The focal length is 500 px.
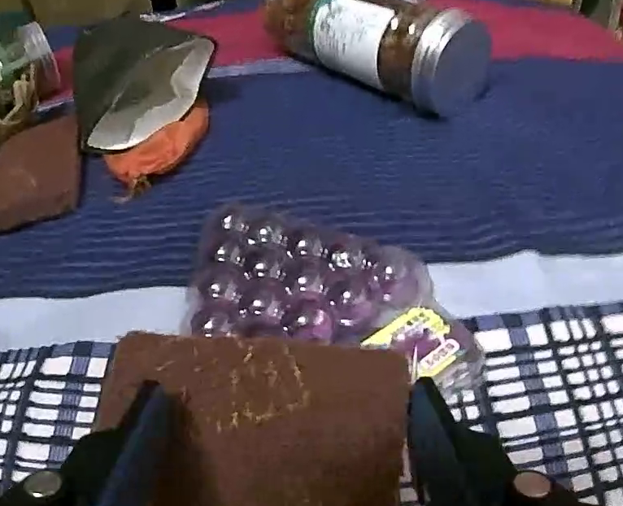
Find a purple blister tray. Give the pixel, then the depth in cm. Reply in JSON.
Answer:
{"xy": [291, 281], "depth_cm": 17.0}

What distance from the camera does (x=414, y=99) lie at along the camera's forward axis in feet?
0.814

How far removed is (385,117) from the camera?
260mm

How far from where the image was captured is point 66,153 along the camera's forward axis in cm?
24.0

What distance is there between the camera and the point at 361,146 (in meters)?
0.242

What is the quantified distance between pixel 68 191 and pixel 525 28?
13.06 inches

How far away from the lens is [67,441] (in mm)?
138

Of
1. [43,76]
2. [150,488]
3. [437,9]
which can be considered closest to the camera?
[150,488]

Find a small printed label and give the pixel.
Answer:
(412, 343)

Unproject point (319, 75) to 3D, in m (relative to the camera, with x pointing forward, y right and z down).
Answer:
(0.300, 0.006, -0.111)

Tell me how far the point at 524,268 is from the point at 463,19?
0.432 ft

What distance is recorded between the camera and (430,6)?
9.34 inches

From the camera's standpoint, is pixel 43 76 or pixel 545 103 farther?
pixel 43 76

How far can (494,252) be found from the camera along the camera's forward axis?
186 millimetres

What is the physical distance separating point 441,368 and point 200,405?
0.070 metres

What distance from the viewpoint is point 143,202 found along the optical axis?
0.221 meters

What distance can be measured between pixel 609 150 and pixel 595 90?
6.7 cm

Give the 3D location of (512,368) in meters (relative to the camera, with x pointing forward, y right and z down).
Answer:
(0.148, 0.065, 0.037)

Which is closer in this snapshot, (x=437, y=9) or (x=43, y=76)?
(x=437, y=9)
